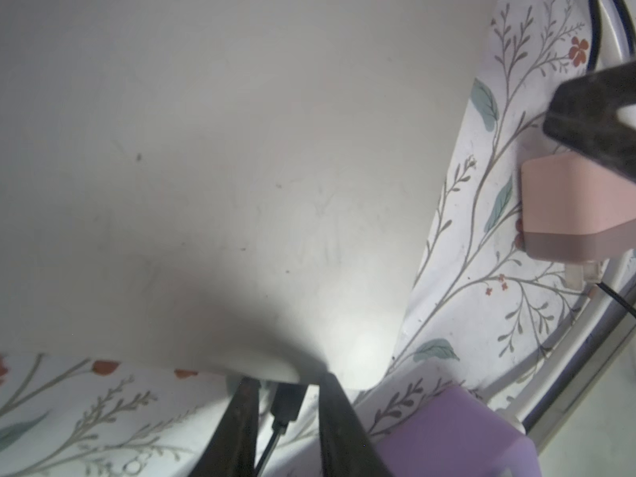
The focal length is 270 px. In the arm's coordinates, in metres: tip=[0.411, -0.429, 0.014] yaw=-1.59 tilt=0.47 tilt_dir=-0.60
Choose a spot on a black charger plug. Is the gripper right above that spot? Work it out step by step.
Black charger plug: pixel (288, 402)
Going straight down, the gripper lands at: (296, 387)
Gap right in the image ~ -0.003 m
Gap up in the image ~ -0.003 m
Image right, in the arm's axes = (cos(yaw), sin(yaw)) = (cos(-1.59), sin(-1.59)) = (-0.019, -1.000)
Image up, in the arm's axes = (-sin(yaw), cos(yaw)) = (1.000, -0.019)
Move = gap right * image right + gap up * image up = -0.003 * (-0.019, -1.000) + (-0.003) * (1.000, -0.019) = (-0.003, 0.003) m
Goal = tip + move = (0.411, -0.429) + (-0.003, 0.003) = (0.408, -0.426) m
Distance to move = sqrt((-0.003)**2 + 0.003**2) = 0.004 m
Lined up (within 0.02 m)? 0.004 < 0.02, so yes
